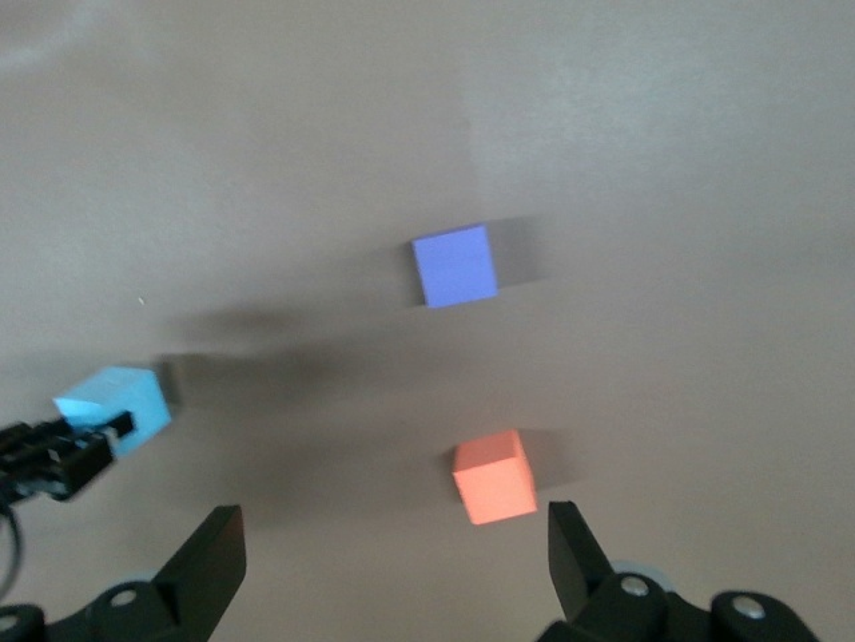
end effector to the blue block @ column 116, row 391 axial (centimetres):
32.6
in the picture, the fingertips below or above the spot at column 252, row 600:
above
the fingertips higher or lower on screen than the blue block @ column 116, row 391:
lower
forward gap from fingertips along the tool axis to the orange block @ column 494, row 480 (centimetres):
30.8
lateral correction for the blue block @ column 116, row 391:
left
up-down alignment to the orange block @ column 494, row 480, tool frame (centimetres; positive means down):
+12.5
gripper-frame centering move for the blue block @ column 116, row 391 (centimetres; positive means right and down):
[-28.6, +4.3]
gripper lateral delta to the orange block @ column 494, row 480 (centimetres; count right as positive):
+7.4
